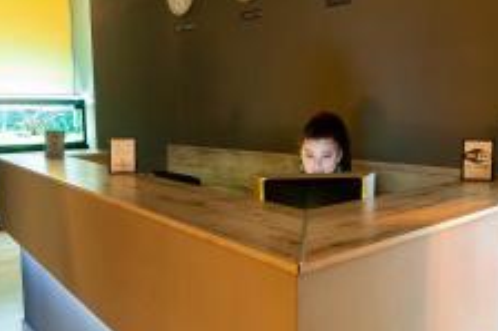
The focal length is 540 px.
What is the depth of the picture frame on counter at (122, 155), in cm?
239.8
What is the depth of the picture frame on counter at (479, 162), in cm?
209.9
